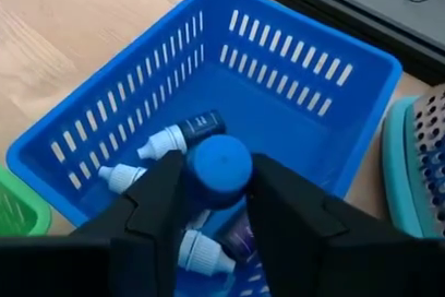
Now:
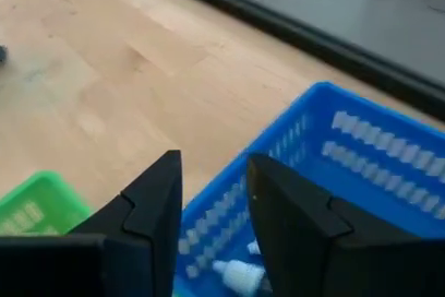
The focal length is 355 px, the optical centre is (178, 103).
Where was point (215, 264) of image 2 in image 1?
[101, 171]
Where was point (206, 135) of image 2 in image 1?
[99, 45]
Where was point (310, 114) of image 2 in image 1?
[205, 13]
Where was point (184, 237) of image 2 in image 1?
[60, 140]
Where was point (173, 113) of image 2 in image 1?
[64, 22]
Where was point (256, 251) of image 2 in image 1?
[148, 155]
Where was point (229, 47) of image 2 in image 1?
out of view
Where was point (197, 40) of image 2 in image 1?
out of view
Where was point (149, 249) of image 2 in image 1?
on the gripper
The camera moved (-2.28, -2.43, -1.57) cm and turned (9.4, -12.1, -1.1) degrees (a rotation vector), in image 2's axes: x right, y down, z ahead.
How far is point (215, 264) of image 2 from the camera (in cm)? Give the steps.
Match in image 1: (101, 171)
Lens distortion: small
Without the rotation = (101, 171) rotated by (-9.4, 12.1, 1.1) degrees = (174, 231)
Disparity in x = 174 − 215 = -41 px
Pixels from centre = 174 − 178 = -4 px
Depth = (focal length × move right − pixels from centre × move ahead) / disparity = (355 × (-2.28) − (-4) × (-1.57)) / (-41) = (-809.4 − 6.28) / (-41) = -815.68 / (-41) = 19.9 cm
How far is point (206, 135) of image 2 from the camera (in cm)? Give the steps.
Match in image 1: (99, 45)
Lens distortion: small
Without the rotation = (99, 45) rotated by (-9.4, 12.1, 1.1) degrees = (176, 104)
Disparity in y = 104 − 135 = -31 px
Pixels from centre = 104 − 103 = 1 px
Depth = (focal length × move down − pixels from centre × move ahead) / disparity = (355 × (-2.43) − 1 × (-1.57)) / (-31) = (-862.65 − (-1.57)) / (-31) = -861.08 / (-31) = 27.8 cm
